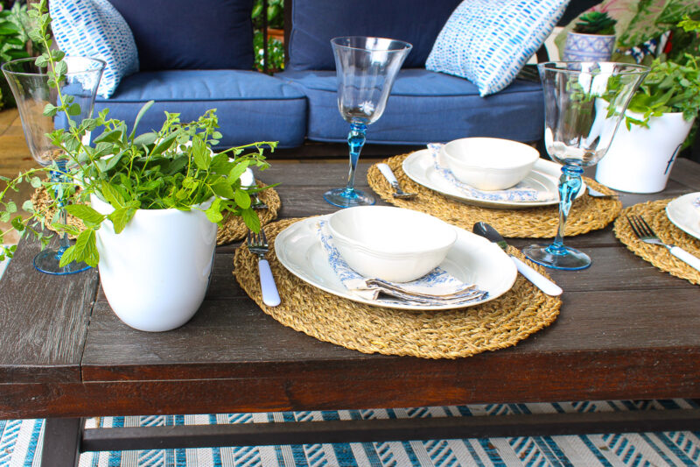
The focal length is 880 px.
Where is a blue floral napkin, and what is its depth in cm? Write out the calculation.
Location: (402, 291)
Opposite edges: (329, 261), (485, 298)
Apparent size = √((485 - 329)² + (298 - 261)²) = 160 px
Actual size ≈ 15.9 cm
Distance = focal length × actual size / apparent size = 880 × 15.9 / 160 = 87.5 cm
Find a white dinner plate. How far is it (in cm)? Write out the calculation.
Location: (457, 263)
Opposite edges: (276, 254), (516, 272)
Apparent size = √((516 - 276)² + (272 - 254)²) = 241 px
Actual size ≈ 25.8 cm
Distance = focal length × actual size / apparent size = 880 × 25.8 / 241 = 94.2 cm
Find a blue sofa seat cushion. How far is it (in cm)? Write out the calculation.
Location: (428, 108)
Opposite edges: (278, 76), (543, 113)
Apparent size = √((543 - 278)² + (113 - 76)²) = 268 px
Actual size ≈ 65.4 cm
Distance = focal length × actual size / apparent size = 880 × 65.4 / 268 = 214.7 cm
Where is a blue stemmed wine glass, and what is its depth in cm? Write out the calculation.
Location: (579, 133)
Opposite edges: (551, 266), (595, 63)
Apparent size = √((595 - 551)² + (266 - 63)²) = 208 px
Actual size ≈ 23.4 cm
Distance = focal length × actual size / apparent size = 880 × 23.4 / 208 = 99.0 cm
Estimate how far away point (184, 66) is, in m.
2.327
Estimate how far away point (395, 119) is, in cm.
212.5
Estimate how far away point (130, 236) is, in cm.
77.4
